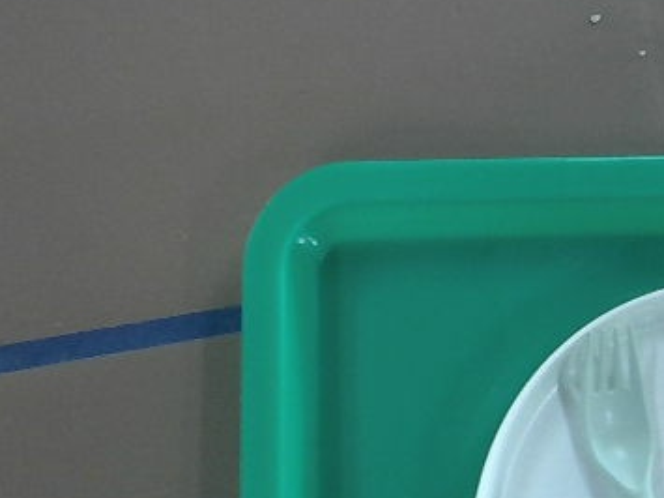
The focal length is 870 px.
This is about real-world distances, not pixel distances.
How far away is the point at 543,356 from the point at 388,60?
0.415 feet

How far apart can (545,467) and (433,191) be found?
10.4 centimetres

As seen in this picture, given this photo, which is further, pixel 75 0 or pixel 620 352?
pixel 75 0

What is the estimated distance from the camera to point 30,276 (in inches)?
12.79

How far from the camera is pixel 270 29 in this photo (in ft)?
1.096

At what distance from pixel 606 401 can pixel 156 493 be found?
164 millimetres

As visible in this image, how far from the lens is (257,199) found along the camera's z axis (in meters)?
0.328

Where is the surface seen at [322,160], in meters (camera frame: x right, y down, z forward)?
(-0.003, -0.034, 0.329)

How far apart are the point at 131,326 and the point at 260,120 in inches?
3.55

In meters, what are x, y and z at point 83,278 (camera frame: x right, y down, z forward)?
(-0.091, 0.011, 0.325)

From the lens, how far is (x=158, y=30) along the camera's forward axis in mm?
334

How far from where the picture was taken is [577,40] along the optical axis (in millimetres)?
335

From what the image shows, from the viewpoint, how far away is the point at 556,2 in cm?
33.7

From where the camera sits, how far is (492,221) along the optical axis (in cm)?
30.8

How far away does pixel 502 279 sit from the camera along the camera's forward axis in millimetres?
317

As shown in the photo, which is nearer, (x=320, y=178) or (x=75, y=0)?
(x=320, y=178)

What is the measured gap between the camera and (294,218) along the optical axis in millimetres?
289

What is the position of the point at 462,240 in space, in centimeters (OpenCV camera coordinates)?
(4.8, -0.3, 31.8)

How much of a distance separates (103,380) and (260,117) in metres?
0.113

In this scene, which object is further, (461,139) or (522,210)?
(461,139)

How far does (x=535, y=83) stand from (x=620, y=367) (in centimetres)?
11.2
